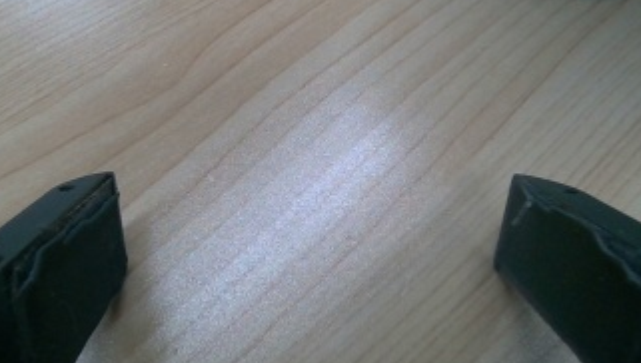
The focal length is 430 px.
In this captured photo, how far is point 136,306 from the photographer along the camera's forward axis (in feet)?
0.299

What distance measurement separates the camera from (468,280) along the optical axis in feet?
0.337

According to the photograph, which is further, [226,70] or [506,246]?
[226,70]

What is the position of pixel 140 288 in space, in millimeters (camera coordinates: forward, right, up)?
(93, -41, -24)

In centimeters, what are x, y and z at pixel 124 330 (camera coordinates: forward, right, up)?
(8.9, -4.2, -3.2)

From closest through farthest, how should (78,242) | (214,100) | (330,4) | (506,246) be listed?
(78,242) → (506,246) → (214,100) → (330,4)

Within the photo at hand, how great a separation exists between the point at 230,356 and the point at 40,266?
45mm

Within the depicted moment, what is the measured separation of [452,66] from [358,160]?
44 mm

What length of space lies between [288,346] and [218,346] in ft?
0.049

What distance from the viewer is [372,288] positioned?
0.099m

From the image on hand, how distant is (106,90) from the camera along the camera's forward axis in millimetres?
116

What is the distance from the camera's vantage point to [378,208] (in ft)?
0.356

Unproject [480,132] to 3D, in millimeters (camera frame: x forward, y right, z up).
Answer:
(122, 43, 13)

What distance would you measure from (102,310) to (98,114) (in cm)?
5.8

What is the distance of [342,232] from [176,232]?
40 mm

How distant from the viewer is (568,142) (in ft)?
0.405

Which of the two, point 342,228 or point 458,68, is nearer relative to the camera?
point 342,228

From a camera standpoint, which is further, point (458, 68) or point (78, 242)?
point (458, 68)

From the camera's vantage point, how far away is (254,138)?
0.114 m

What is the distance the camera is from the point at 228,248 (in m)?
0.100

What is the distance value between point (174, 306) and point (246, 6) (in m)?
0.093

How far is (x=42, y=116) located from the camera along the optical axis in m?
0.110

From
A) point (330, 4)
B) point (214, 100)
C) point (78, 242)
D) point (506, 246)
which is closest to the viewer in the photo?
point (78, 242)
